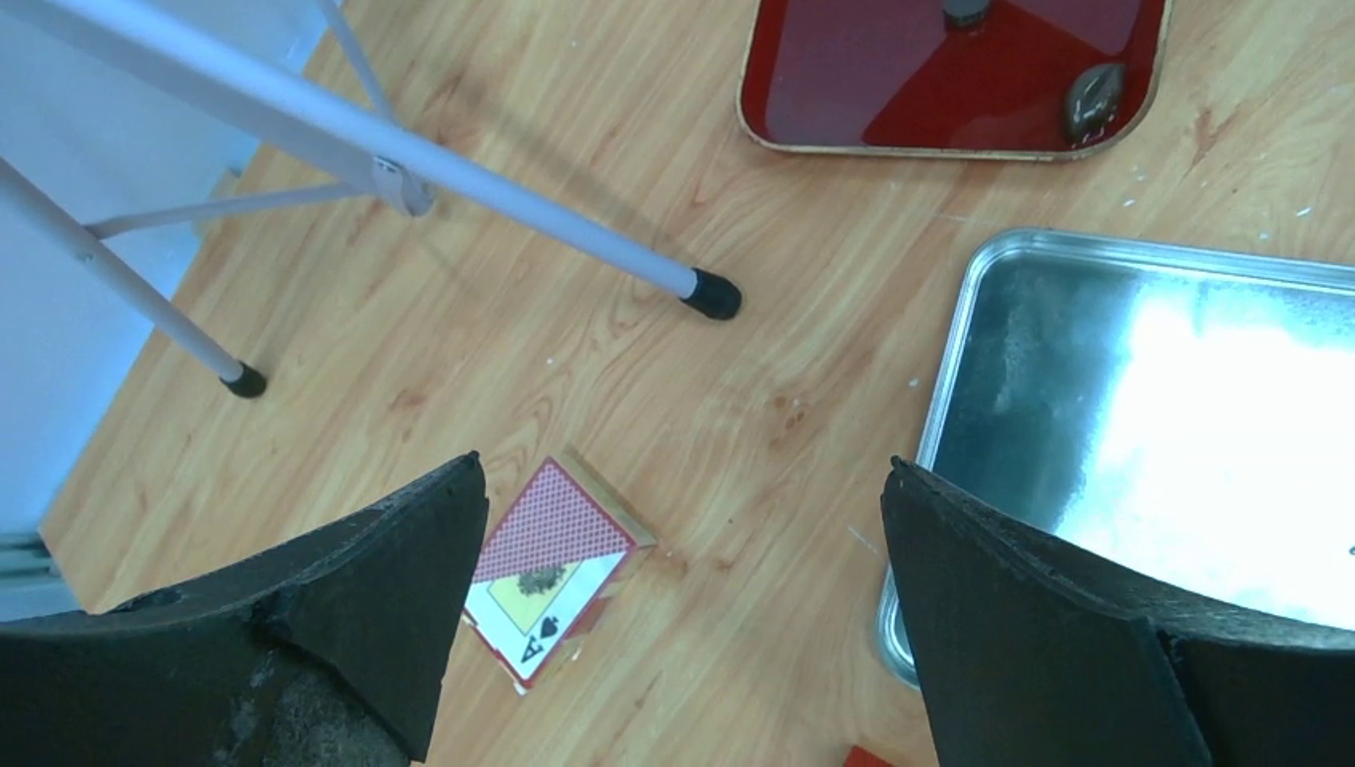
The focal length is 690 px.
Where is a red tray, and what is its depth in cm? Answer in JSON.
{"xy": [868, 80], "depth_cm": 31.4}
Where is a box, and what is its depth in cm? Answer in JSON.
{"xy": [566, 547], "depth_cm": 32.3}
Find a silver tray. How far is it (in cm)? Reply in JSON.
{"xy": [1141, 416], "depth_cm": 25.6}
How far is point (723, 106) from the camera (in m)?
0.346
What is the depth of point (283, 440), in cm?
43.6
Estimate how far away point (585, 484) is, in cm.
34.1
